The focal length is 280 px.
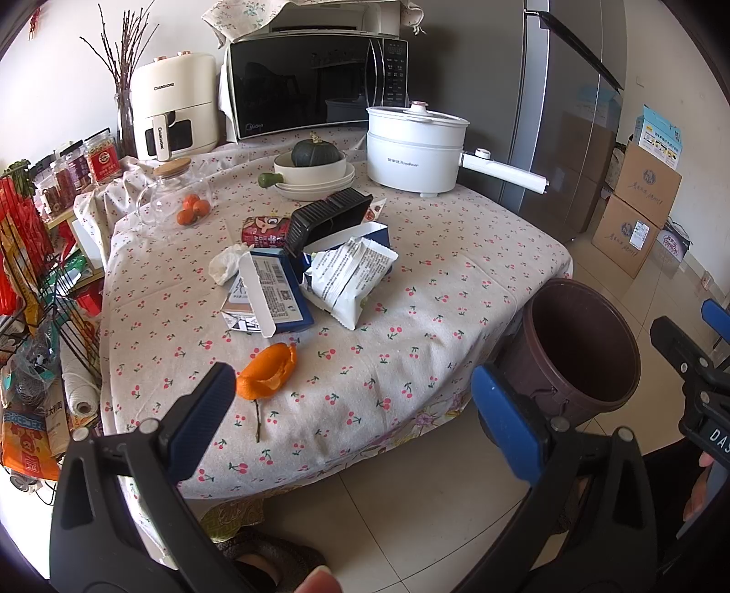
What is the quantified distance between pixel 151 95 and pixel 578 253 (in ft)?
5.349

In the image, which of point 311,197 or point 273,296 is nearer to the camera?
point 273,296

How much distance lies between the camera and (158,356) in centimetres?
26.8

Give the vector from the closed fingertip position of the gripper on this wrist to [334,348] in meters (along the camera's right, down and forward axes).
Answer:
(-0.019, 0.030, 0.161)

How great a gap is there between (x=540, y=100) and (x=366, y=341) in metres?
0.659

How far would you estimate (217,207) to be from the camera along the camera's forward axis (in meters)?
0.540

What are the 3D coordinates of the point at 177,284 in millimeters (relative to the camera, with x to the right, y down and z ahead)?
(-263, -4, 363)

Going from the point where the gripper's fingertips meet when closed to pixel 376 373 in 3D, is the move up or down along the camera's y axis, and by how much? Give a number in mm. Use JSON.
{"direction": "down", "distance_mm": 50}

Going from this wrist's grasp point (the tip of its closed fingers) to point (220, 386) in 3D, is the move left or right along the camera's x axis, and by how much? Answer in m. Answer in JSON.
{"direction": "left", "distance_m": 0.048}

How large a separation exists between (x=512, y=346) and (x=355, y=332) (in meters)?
0.273

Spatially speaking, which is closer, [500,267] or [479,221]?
[500,267]

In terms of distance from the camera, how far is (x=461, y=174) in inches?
30.25

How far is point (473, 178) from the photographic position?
732mm

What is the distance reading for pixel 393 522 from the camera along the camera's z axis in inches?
14.50

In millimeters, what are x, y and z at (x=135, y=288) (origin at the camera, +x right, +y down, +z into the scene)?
(-348, 3, 352)

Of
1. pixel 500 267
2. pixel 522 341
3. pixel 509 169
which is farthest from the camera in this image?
pixel 509 169

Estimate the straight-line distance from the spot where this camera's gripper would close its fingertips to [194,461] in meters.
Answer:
0.084

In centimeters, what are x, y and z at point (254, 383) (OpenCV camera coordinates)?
(-8.6, 8.5, 22.6)

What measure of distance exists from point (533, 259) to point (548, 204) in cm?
46.1

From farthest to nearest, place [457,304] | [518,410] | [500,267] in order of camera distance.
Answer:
[500,267] → [457,304] → [518,410]

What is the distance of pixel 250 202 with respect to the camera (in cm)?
55.1

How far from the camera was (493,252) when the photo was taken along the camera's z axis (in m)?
0.416

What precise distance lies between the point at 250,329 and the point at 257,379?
7.3cm

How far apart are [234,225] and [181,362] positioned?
0.299 meters

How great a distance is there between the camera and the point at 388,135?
1.676 feet

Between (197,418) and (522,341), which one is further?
(522,341)

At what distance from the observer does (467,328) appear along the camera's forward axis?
297 mm
